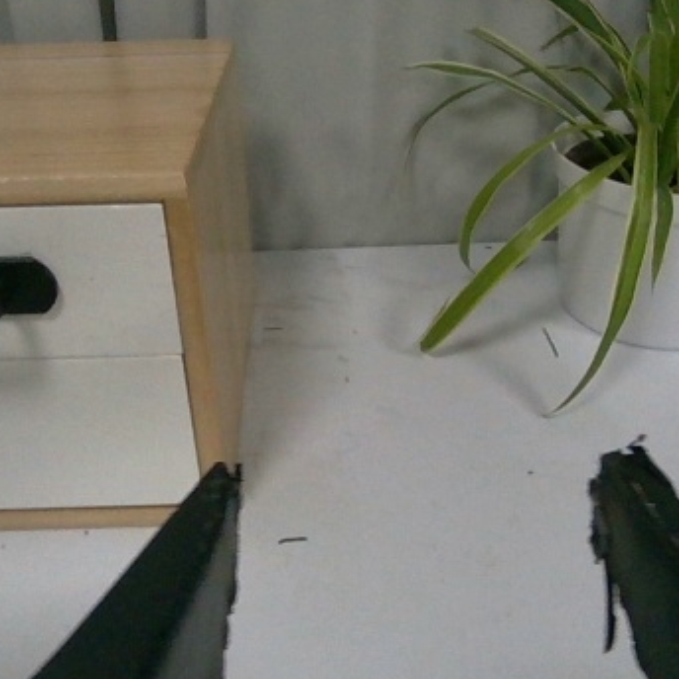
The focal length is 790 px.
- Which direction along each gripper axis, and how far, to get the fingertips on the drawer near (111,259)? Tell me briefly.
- It's 9.8 cm left, 8.7 cm down and 22.7 cm forward.
